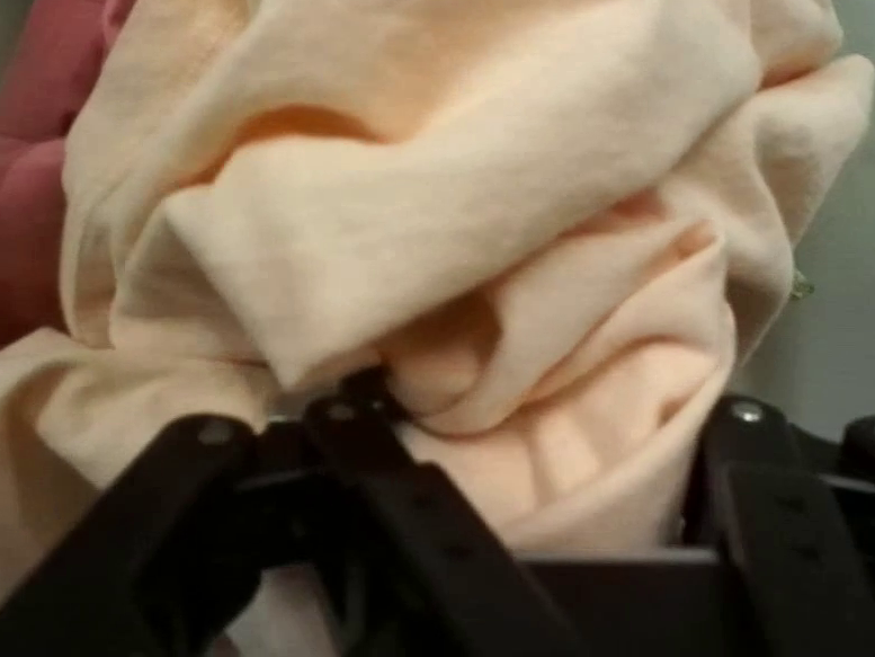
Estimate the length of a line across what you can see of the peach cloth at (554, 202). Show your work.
True span ≈ 14.2 cm
Edge pixels: (62, 258), (837, 171)
Apparent span = √((837 − 62)² + (258 − 171)²) = 780 px
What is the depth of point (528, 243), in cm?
11.9
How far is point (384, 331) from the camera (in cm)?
11.9
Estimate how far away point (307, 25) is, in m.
0.121
